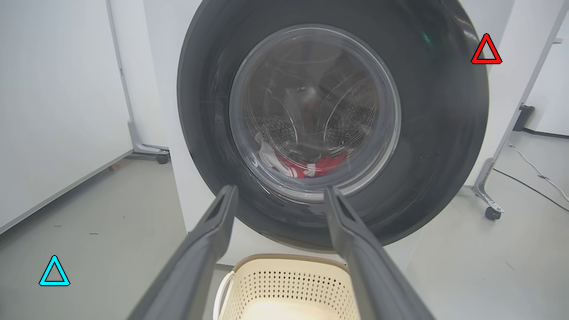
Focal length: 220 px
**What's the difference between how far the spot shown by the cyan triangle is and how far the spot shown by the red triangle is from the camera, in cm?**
Depth difference is 28.8 centimetres.

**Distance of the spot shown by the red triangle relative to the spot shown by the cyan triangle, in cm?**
I get 113.1 centimetres.

